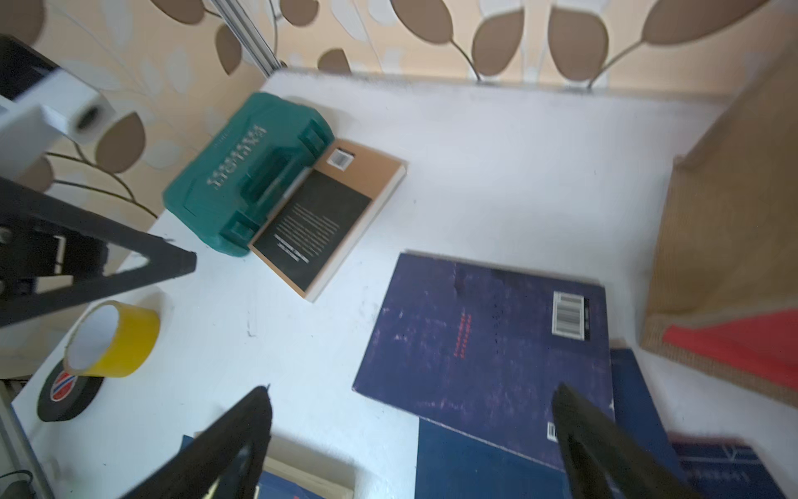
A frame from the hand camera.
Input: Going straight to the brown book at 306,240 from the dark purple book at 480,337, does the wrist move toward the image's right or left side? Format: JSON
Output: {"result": "left"}
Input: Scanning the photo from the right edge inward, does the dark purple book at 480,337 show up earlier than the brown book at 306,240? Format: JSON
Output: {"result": "yes"}
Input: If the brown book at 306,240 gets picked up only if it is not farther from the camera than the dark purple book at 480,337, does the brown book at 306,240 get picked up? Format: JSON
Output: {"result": "no"}
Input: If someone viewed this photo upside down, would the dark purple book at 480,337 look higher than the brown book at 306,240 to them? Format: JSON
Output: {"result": "yes"}
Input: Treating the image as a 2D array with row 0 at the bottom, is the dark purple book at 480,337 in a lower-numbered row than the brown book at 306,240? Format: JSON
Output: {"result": "yes"}
